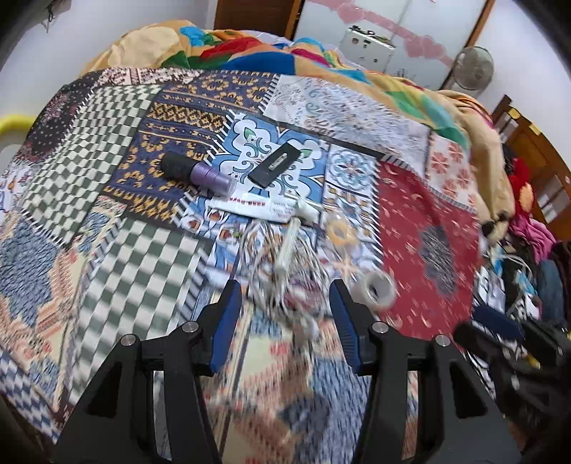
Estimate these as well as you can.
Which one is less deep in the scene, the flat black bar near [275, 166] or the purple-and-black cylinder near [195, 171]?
The purple-and-black cylinder

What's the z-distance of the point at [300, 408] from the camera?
129 millimeters

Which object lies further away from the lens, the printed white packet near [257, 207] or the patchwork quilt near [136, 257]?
The printed white packet

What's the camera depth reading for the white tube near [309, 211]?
208 millimeters

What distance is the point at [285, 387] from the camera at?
137 millimeters

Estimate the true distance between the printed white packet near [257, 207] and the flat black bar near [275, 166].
61 millimeters

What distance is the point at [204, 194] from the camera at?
210 millimeters

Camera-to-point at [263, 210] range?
211 millimeters

